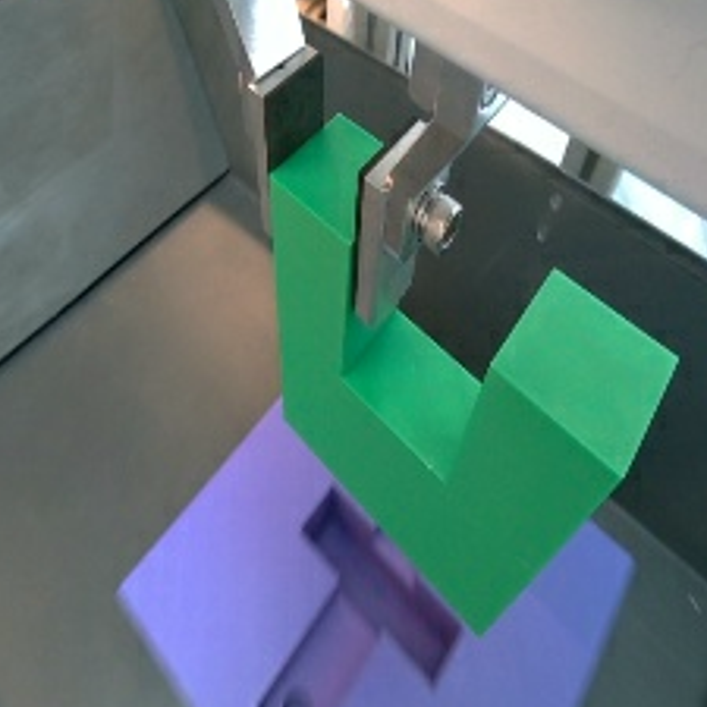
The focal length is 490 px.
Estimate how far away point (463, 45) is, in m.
0.072
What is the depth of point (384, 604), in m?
0.328
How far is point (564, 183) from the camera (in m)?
0.324
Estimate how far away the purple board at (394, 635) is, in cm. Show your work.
Real span ≈ 25.4 cm
Endpoints: (158, 545), (575, 704)
Span in pixels = √((575 − 158)² + (704 − 545)²) = 446 px
Distance from the camera = focal length × real span / span in pixels = 490 × 25.4 / 446 = 27.9 cm
